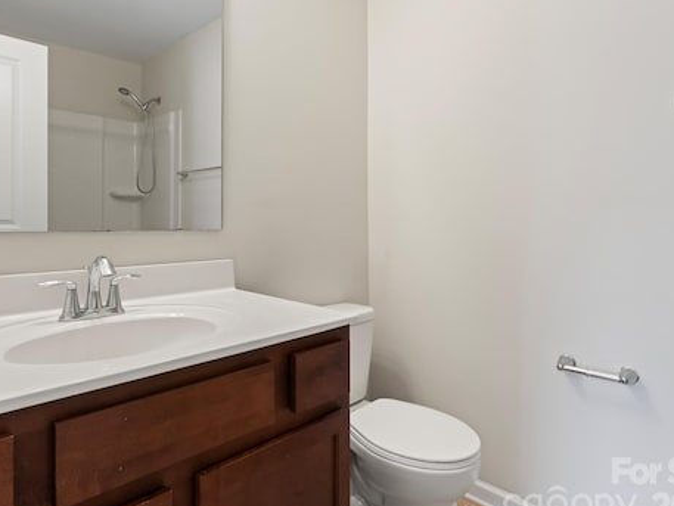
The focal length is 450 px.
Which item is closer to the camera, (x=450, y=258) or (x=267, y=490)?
(x=267, y=490)

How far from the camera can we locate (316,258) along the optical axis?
179 cm

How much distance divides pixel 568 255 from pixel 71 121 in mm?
1547

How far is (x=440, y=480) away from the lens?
1297 millimetres

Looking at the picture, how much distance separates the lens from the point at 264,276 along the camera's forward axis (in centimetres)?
161

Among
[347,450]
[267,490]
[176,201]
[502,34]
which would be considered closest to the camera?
[267,490]

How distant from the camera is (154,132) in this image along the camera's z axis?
4.28 feet

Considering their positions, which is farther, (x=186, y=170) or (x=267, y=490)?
(x=186, y=170)

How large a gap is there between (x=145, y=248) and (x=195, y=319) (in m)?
0.34

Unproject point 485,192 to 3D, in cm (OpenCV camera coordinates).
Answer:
(53, -22, 169)

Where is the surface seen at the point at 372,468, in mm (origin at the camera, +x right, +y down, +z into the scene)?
(97, 631, 1386)

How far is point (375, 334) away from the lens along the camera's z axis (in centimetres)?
206

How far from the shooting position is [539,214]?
5.20ft

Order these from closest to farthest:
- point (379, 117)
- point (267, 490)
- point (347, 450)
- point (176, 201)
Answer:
point (267, 490)
point (347, 450)
point (176, 201)
point (379, 117)

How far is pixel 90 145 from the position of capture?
118cm

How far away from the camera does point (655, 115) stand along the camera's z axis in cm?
137

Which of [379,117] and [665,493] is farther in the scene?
[379,117]

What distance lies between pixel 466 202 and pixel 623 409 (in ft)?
2.62

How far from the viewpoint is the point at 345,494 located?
112 cm

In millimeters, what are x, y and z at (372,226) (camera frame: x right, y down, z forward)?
(149, -121, 2026)

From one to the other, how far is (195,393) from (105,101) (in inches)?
35.3

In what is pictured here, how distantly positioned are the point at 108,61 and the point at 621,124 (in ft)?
4.97

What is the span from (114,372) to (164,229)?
0.74 m
